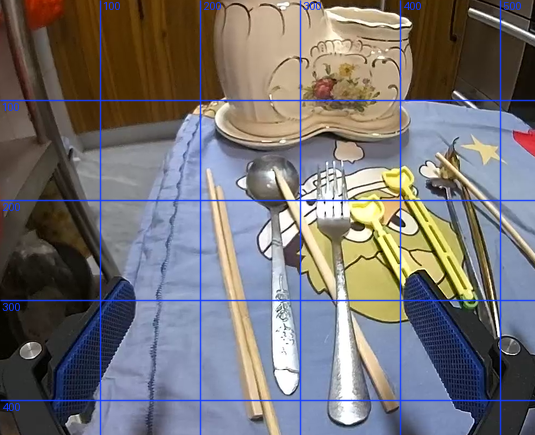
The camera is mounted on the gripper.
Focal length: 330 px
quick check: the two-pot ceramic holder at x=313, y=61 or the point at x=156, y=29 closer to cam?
two-pot ceramic holder at x=313, y=61
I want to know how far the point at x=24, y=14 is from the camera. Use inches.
11.4
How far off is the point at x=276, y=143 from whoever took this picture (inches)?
10.4
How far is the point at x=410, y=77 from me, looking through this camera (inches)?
9.9
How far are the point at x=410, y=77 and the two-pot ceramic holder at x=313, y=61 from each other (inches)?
3.7
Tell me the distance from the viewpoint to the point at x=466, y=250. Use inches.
7.9
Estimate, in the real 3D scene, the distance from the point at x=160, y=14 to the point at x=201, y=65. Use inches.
9.4
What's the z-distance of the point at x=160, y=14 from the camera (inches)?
35.5
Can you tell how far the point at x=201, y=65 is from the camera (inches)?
41.7
